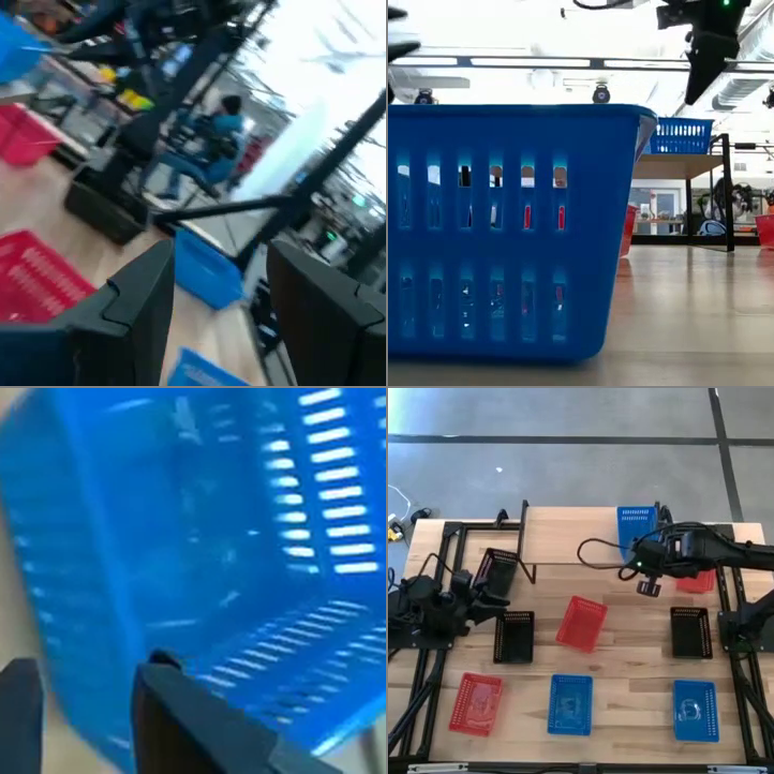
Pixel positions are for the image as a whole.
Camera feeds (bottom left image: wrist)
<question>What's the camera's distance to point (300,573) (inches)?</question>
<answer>Close to 10.6 inches.</answer>
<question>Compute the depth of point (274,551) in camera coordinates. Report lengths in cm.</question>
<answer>Point (274,551) sits about 26.2 centimeters away.</answer>
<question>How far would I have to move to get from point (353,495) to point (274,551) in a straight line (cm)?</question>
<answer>Just about 3.3 centimeters.</answer>
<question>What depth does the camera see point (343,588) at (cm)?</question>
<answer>I'd say 26.5 centimeters.</answer>
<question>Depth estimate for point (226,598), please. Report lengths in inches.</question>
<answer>9.7 inches from the camera.</answer>
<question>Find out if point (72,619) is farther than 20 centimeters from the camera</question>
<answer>no</answer>
